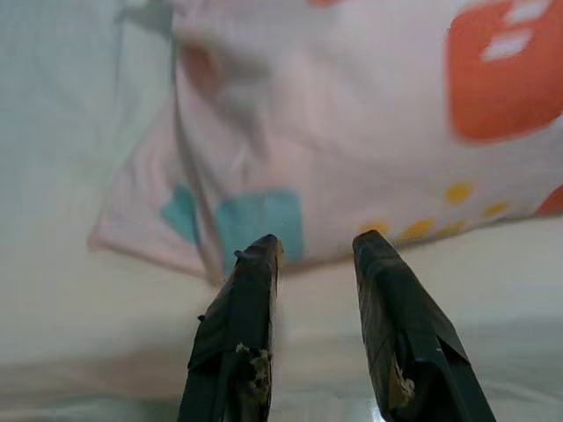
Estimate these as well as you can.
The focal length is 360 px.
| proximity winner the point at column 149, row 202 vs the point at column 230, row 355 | The point at column 230, row 355. |
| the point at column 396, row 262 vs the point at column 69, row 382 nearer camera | The point at column 396, row 262. |
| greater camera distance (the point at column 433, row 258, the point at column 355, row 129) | The point at column 433, row 258. |
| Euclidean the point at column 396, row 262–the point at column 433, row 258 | 0.151 meters. |
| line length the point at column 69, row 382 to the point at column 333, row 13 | 0.288 meters. |
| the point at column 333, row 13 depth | 0.160 meters. |
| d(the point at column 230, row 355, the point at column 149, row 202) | 0.207 meters. |
